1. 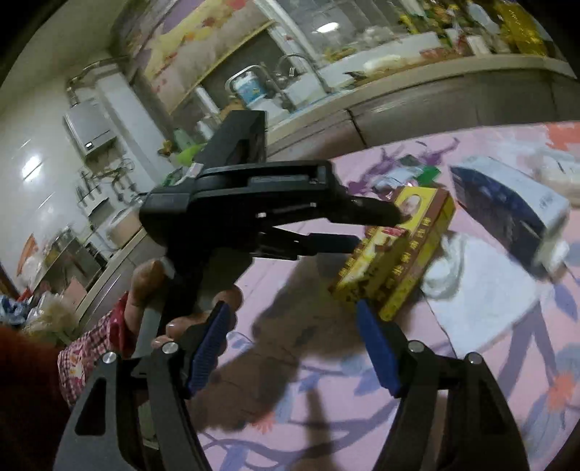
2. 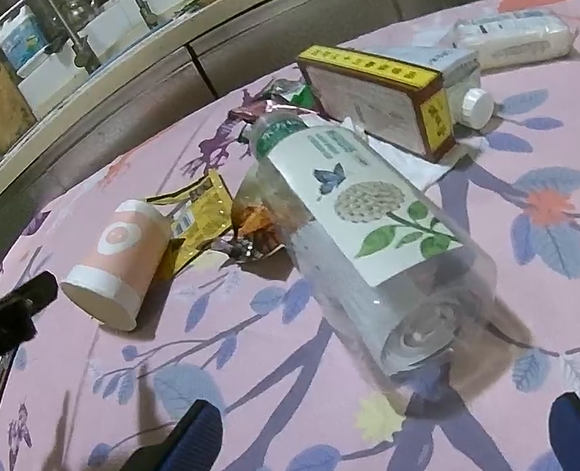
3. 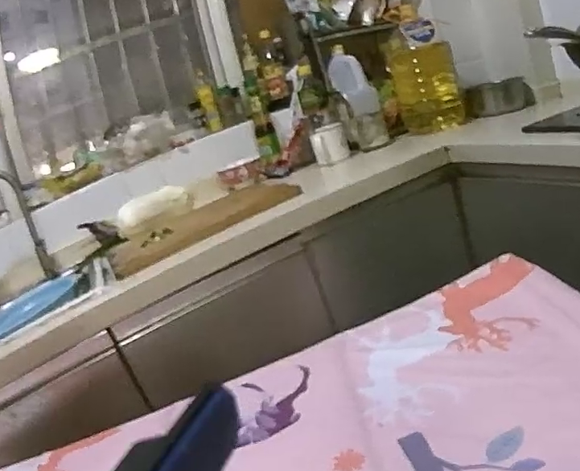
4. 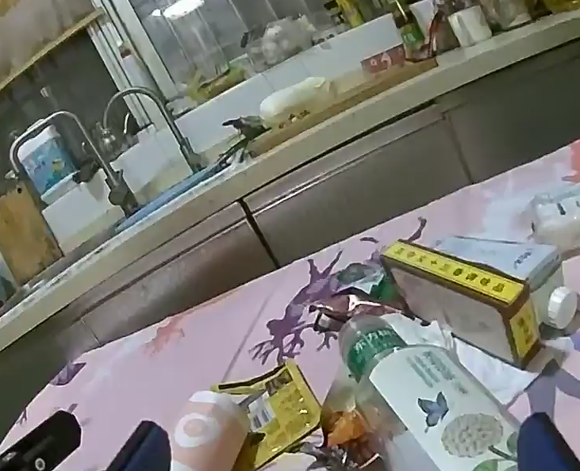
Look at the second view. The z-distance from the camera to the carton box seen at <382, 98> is 24.4 cm.
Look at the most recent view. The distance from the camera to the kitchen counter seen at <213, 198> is 81.1 cm.
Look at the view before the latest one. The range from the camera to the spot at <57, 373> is 72.3 cm.
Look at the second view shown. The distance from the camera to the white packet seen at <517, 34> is 27.4 cm.
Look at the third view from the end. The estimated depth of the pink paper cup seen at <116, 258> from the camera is 28.1 cm.
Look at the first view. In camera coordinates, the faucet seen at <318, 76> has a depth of 77.5 cm.
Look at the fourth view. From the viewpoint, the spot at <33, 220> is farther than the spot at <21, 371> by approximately 40.5 cm.
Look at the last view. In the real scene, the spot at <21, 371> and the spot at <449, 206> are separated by 85.8 cm, point to point.
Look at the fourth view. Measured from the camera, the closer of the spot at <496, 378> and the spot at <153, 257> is the spot at <496, 378>.
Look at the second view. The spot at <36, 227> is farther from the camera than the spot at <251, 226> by 42.7 cm.
